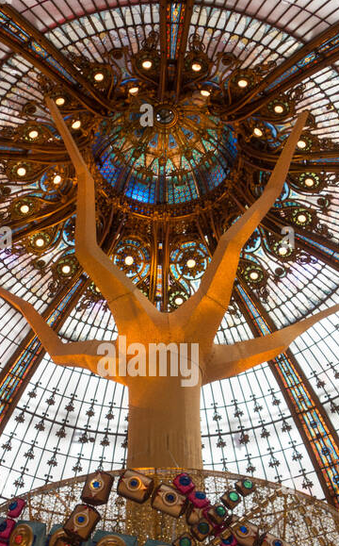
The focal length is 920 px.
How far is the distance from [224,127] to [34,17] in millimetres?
3933

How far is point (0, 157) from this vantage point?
691 inches

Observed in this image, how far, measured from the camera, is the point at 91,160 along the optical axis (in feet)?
59.0

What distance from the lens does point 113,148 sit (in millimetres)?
18062

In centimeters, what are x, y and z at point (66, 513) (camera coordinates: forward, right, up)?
(929, -107, -248)

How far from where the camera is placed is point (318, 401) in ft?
65.8

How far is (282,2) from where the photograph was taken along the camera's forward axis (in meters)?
16.4

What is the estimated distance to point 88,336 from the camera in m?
20.6

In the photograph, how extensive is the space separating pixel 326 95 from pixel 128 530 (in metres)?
10.8

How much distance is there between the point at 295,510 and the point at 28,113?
10.5 m

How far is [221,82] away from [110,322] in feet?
19.2

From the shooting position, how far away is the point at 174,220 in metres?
18.6

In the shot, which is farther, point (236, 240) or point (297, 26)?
point (297, 26)

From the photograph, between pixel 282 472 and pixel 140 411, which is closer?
pixel 140 411

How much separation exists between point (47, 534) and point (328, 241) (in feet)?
36.7

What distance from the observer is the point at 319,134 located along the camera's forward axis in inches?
715

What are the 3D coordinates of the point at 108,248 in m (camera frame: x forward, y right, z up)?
(18.88, -1.23, 0.47)

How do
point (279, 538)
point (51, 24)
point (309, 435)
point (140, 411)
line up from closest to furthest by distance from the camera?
1. point (279, 538)
2. point (140, 411)
3. point (51, 24)
4. point (309, 435)

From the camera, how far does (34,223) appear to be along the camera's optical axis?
18.6m

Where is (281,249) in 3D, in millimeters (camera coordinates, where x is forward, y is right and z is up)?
(19006, 2259, 447)

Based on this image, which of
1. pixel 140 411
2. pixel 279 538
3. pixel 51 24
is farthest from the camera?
pixel 51 24

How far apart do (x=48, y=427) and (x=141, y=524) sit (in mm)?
11780

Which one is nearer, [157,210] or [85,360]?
[85,360]
